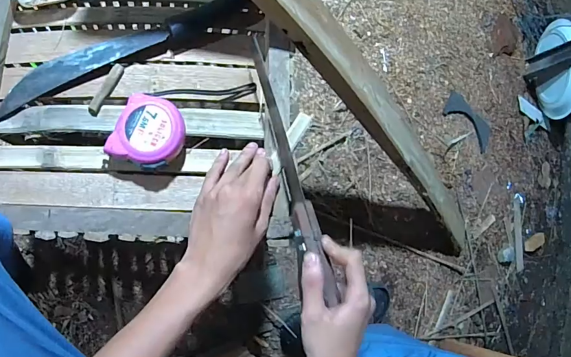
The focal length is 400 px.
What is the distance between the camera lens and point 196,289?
1.187ft

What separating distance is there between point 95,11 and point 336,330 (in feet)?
1.54

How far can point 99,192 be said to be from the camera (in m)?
0.42

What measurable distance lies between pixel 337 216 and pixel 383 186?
17.1 cm

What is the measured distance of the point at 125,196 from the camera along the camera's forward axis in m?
0.43

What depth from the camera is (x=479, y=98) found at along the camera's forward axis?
3.889 feet

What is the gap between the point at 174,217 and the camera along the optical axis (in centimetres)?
41.9

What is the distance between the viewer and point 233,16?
500mm

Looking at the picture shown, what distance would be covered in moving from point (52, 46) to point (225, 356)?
629 millimetres

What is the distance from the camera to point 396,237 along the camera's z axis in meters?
0.99

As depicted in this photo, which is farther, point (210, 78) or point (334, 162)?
point (334, 162)

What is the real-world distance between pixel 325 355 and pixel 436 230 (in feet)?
2.61

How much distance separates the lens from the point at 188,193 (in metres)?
0.45

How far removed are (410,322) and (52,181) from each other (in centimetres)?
90.3

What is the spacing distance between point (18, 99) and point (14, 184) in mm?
105

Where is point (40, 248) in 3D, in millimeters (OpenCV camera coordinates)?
(-500, 141, 702)

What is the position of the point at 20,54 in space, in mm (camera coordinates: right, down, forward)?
(-327, -166, 408)

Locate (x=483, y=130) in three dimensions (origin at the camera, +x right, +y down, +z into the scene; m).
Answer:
(0.645, -0.161, 1.175)

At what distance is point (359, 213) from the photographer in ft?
3.13
